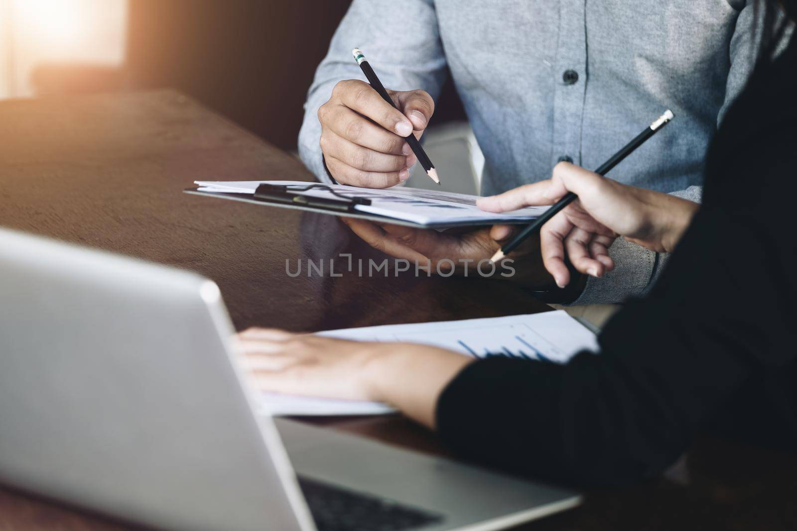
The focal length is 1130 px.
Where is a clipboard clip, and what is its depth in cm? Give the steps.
Position in the image: (307, 200)
Opposite edges: (255, 191), (370, 204)
Span in pixels = √((370 - 255)² + (204 - 191)²) = 116 px
Real span ≈ 9.4 cm
Depth = focal length × real span / span in pixels = 1130 × 9.4 / 116 = 91.6 cm
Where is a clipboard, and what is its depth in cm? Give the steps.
Position in the image: (329, 207)
Opposite edges: (183, 190), (528, 221)
Span in pixels = √((528 - 183)² + (221 - 190)²) = 346 px
Real span ≈ 27.9 cm
Depth = focal length × real span / span in pixels = 1130 × 27.9 / 346 = 91.1 cm
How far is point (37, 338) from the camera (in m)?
0.63
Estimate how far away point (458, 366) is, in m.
0.75
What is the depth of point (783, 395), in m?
0.76
